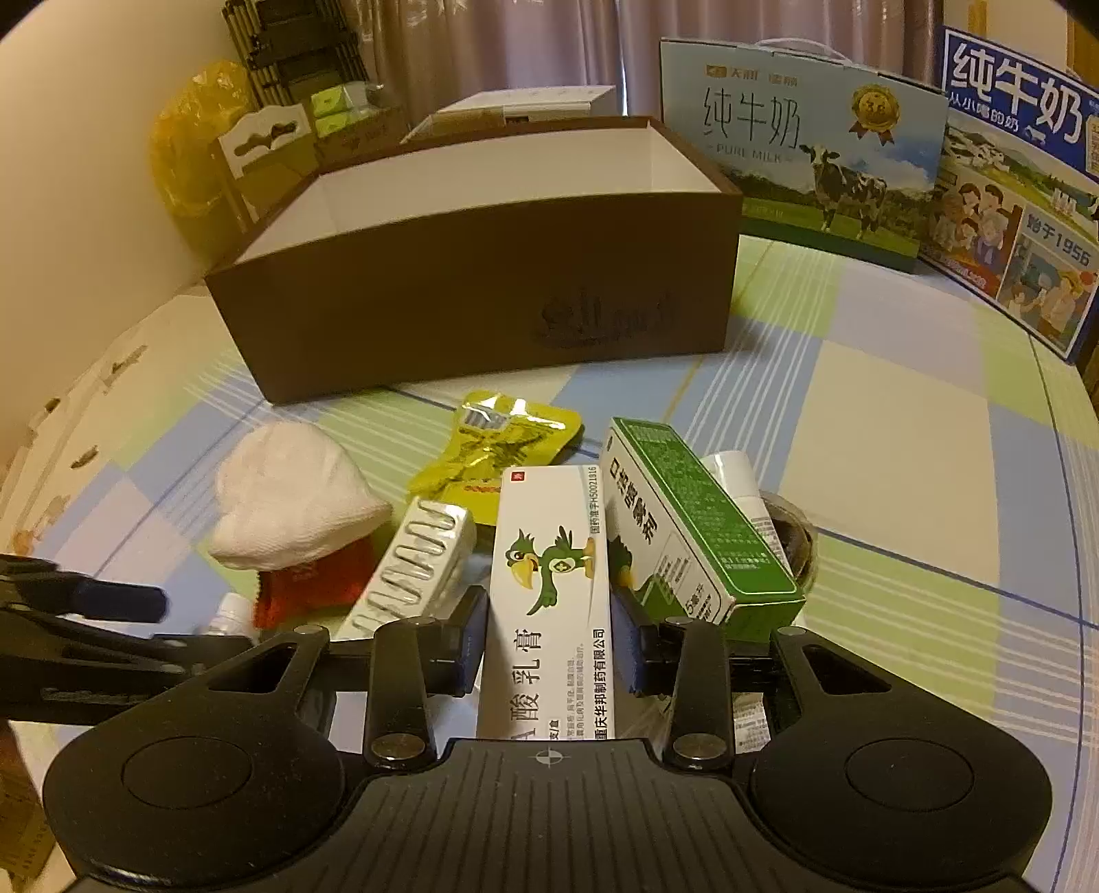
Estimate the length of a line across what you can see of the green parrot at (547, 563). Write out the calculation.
Physical size ≈ 2.5 cm
Edge pixels: (515, 576), (594, 545)
Size in the image = √((594 - 515)² + (576 - 545)²) = 85 px
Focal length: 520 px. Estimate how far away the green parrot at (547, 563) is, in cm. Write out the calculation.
Distance = focal length × physical size / size in the image = 520 × 2.5 / 85 = 15.3 cm
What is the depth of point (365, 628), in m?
0.180
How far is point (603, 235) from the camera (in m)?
0.267
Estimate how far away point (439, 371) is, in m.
0.339
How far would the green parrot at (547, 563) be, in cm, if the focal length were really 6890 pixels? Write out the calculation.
Distance = focal length × physical size / size in the image = 6890 × 2.5 / 85 = 202.6 cm
